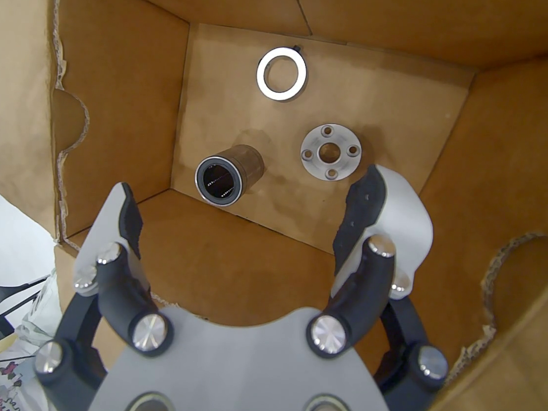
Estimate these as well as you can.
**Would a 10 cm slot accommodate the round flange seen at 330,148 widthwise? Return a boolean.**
true

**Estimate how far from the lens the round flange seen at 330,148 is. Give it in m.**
0.231 m

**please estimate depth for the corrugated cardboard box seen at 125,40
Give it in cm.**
20.6 cm

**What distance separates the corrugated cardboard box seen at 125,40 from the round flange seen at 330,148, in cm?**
21.5 cm

